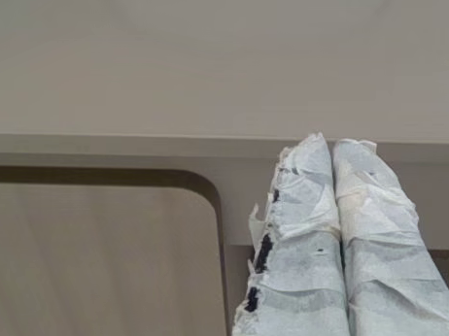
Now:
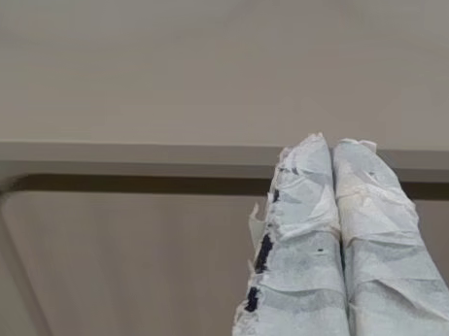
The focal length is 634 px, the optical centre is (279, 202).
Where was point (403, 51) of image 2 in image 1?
[15, 36]
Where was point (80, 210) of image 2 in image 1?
out of view
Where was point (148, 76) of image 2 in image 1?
out of view
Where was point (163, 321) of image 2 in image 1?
out of view
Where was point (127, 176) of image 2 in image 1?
out of view
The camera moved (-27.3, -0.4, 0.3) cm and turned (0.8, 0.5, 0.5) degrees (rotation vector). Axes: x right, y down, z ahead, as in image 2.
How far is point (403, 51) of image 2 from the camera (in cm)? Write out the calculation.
In image 1: (15, 36)
Lens distortion: small
With the camera's turn undone = (15, 36) rotated by (-0.8, -0.5, -0.5) degrees = (8, 47)
Parallax in x = 8 − 403 = -395 px
Pixels from centre = 8 − 279 = -271 px
Depth = (focal length × move right − pixels from centre × move ahead) / parallax = (634 × (-27.3) − (-271) × 0.3) / (-395) = (-17308.2 − (-81.3)) / (-395) = -17226.9 / (-395) = 43.6 cm
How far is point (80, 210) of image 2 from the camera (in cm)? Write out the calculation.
In image 1: out of view, so can't triangulate
Estimated depth ≈ 39.3 cm
